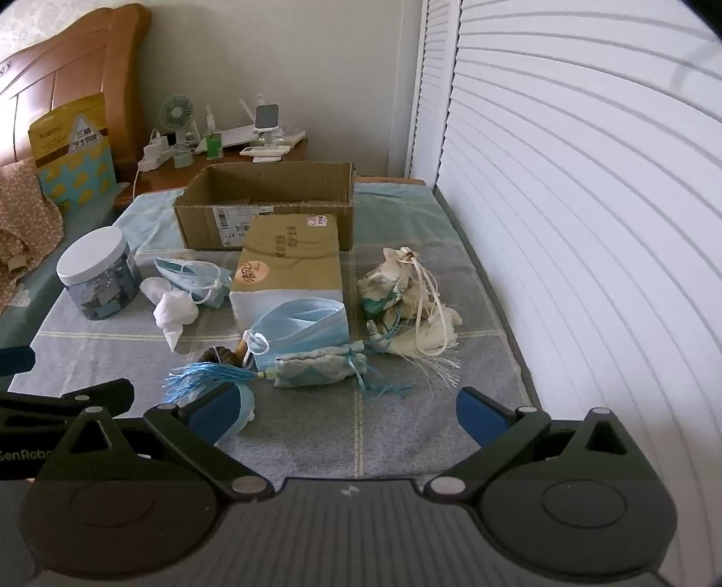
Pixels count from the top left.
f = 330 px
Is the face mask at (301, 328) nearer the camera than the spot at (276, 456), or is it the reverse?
the spot at (276, 456)

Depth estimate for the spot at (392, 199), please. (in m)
Roughly 0.509 m from the viewpoint.

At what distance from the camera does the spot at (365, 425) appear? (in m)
That's 0.247 m.

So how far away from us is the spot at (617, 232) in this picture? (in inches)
That's 6.7 in.

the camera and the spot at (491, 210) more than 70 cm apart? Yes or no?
no

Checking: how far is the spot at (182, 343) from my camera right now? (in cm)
The depth is 29.8 cm.

